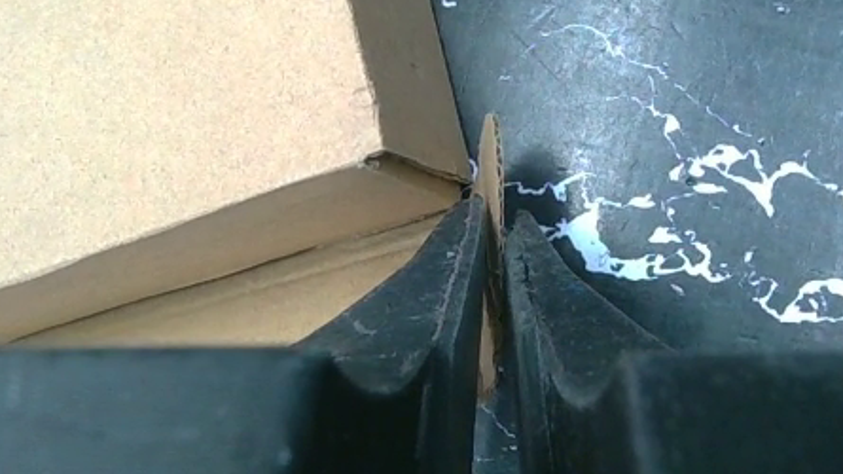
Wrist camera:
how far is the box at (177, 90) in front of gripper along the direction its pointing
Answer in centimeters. about 1.1 centimeters
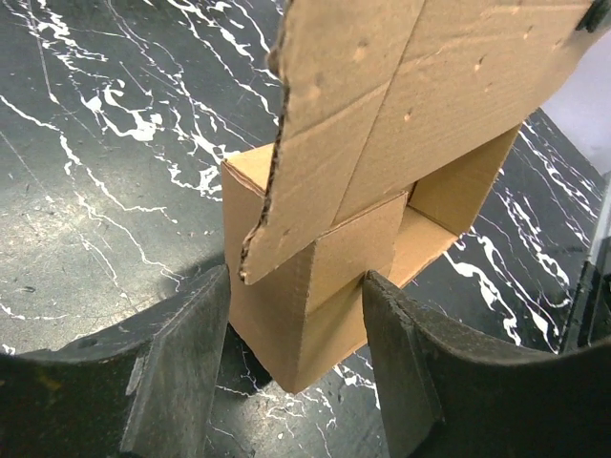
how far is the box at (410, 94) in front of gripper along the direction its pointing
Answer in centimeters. about 0.5 centimeters
